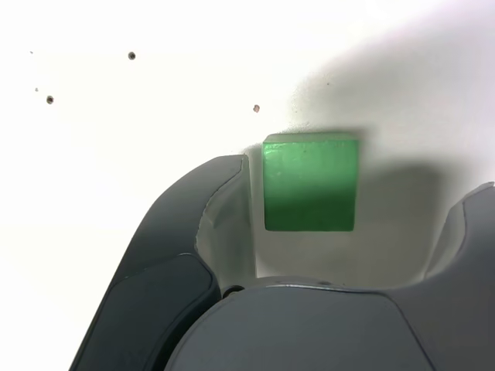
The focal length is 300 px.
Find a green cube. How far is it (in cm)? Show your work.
Pixel: (311, 182)
Edges: (263, 182), (357, 182)
Span in pixels = 357 - 263 = 94 px
Physical span: about 4.0 cm
Depth = focal length * physical span / span in pixels = 300 * 4.0 / 94 = 12.8 cm
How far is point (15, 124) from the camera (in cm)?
18.3
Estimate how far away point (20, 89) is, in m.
0.18
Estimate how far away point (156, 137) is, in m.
0.17
